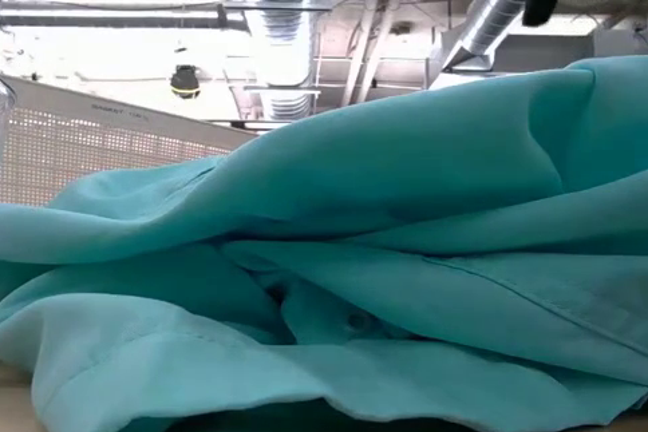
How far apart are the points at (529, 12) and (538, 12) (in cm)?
0.9
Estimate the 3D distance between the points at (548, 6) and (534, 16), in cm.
1.5
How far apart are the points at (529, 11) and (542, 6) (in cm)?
1.3
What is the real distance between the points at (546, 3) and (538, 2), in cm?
0.8
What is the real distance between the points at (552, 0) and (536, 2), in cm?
1.5
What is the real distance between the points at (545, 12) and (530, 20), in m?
0.01
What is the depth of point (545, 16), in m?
0.47
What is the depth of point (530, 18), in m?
0.47
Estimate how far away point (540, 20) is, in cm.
47.3
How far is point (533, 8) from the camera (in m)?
0.47
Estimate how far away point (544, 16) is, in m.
0.47
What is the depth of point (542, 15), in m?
0.47
